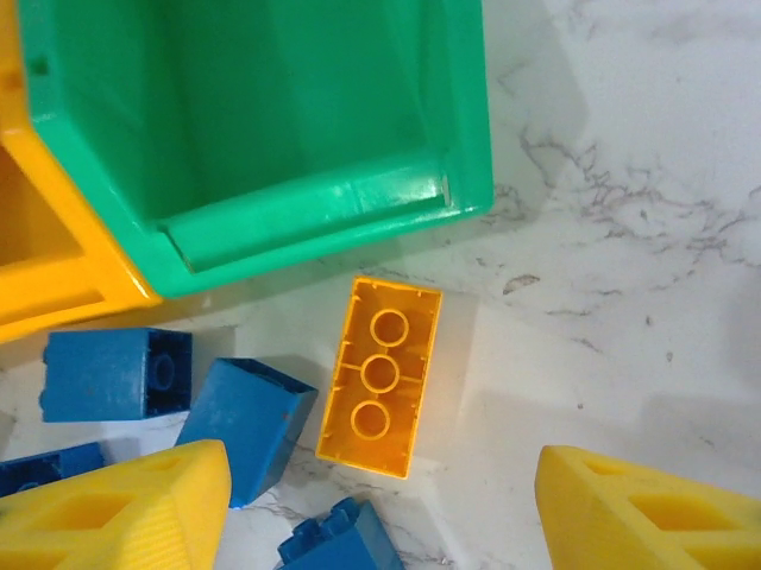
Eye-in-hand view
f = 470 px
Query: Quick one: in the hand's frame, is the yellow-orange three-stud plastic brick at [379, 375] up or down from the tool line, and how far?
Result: down by 0.023 m
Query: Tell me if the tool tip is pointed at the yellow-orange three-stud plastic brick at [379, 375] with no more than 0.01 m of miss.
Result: nope
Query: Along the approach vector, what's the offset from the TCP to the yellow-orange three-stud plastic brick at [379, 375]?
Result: 0.065 m
